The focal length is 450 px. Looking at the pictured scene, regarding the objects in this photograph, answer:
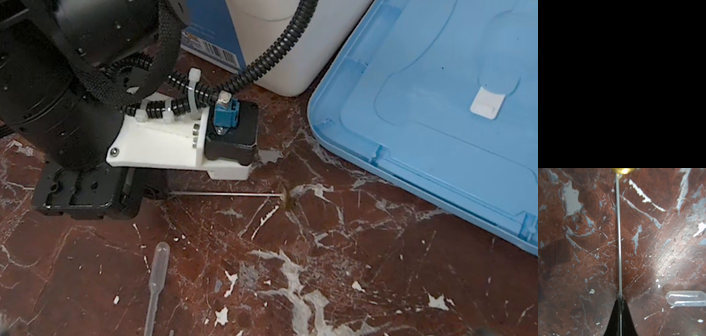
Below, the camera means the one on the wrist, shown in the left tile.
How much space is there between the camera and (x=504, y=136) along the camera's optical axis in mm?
358

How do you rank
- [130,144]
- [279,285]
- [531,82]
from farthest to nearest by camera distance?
[531,82] → [279,285] → [130,144]

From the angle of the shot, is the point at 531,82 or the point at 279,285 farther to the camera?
the point at 531,82

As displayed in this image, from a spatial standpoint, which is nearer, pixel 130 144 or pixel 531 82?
pixel 130 144

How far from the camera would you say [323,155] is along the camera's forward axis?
381mm

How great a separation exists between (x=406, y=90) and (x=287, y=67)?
10.5cm

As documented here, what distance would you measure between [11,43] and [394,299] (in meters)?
0.27

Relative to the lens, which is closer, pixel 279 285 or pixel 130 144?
pixel 130 144

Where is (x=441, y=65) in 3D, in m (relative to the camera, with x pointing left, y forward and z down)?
(-0.148, 0.398, -0.086)

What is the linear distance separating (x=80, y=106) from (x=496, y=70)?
33.1 centimetres

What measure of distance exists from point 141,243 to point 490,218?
258mm

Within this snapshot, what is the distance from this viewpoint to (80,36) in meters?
0.20

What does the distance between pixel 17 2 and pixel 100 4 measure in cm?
3.8

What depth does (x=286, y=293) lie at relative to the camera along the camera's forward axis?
33.4 centimetres

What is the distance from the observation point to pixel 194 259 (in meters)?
0.35

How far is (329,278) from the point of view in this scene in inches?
13.15

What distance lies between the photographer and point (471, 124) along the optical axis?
1.204ft

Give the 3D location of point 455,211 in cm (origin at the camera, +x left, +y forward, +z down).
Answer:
(-12.8, 33.4, 2.5)

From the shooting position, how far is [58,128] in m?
0.25

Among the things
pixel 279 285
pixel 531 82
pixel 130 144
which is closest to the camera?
pixel 130 144

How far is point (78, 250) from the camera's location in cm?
37.5

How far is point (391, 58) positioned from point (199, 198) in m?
0.21

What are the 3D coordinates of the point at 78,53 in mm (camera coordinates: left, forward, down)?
(96, 213, -54)
